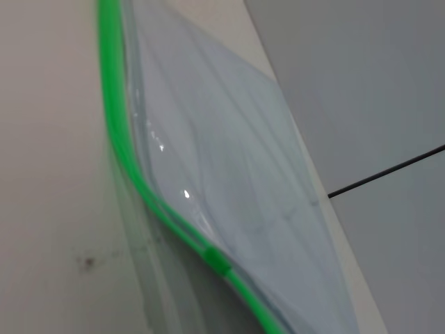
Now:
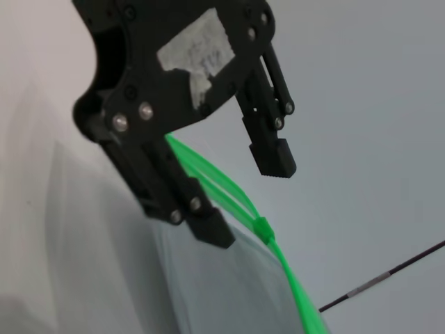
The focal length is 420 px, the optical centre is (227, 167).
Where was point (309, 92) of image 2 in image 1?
out of view
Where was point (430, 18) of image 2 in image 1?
out of view
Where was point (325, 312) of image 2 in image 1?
[415, 163]
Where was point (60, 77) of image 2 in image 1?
out of view
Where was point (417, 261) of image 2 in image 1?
out of view
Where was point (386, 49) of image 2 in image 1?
out of view
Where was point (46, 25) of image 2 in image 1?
out of view
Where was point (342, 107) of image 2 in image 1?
out of view
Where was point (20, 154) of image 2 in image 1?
out of view
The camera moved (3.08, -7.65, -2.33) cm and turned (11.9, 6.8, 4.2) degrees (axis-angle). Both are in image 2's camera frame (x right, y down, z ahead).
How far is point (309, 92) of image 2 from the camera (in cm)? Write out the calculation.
Same point in image 1: out of view, so can't triangulate
Depth by eye ~ 47.3 cm
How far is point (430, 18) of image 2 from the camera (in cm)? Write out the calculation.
Same point in image 1: out of view, so can't triangulate
Depth by eye ~ 43.0 cm
